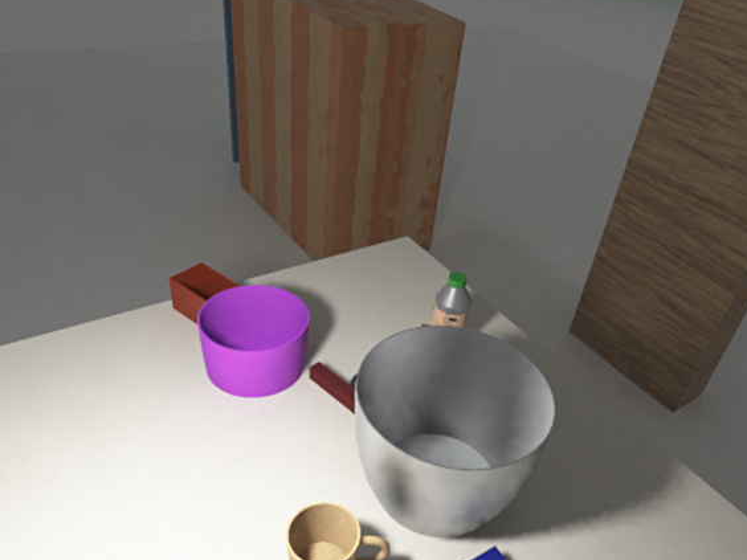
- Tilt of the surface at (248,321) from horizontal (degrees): 86
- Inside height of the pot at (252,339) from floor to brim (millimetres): 93
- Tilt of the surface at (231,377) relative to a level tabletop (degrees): 86
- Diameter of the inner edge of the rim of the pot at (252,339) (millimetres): 156
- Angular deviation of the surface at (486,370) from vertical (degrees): 5
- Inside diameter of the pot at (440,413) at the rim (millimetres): 237
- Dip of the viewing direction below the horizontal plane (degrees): 35
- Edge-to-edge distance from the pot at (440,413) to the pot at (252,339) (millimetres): 152
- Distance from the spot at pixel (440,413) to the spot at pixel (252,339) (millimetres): 345
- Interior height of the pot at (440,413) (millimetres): 176
